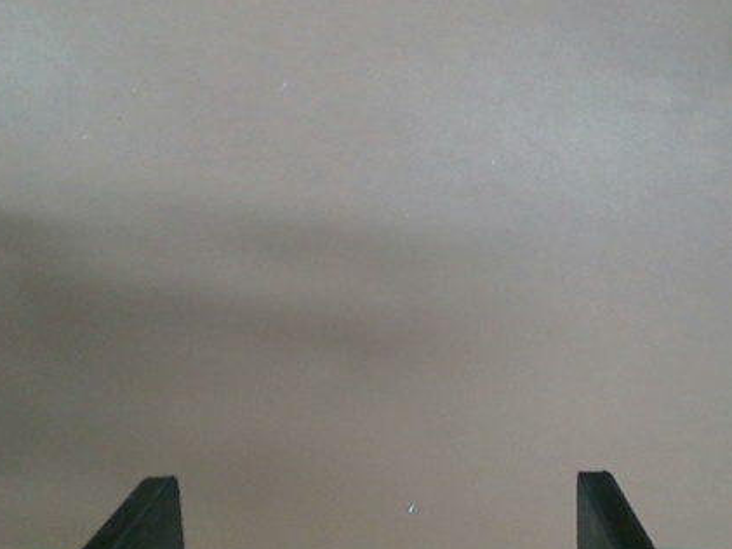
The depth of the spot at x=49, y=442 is 27 inches.
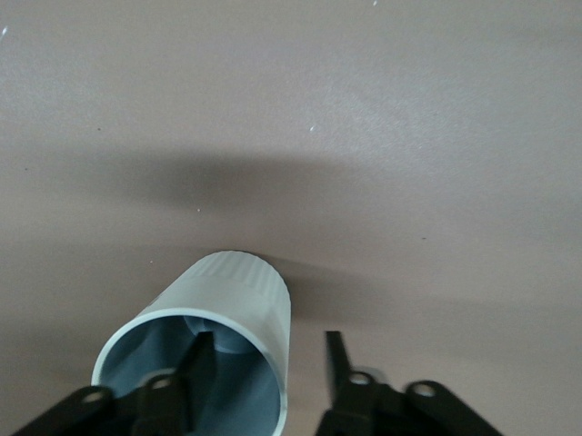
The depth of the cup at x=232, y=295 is 7 inches.
